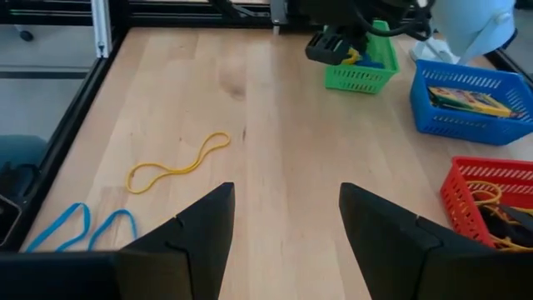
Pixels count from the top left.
Would you say the red basket at x=510, y=173 is less than 30 inches from the gripper's fingertips? Yes or no? -> yes
In which lateral direction, left or right, does the green basket at x=354, y=78 sit relative to the gripper? -> right
How far is the green basket at x=354, y=78 in front of your fingers, counting only the direction they point? -> 13.4 inches
After a 4.4 inches push forward along its pointing axis, is the end effector still shy of the blue basket at x=476, y=127? Yes or no? -> yes
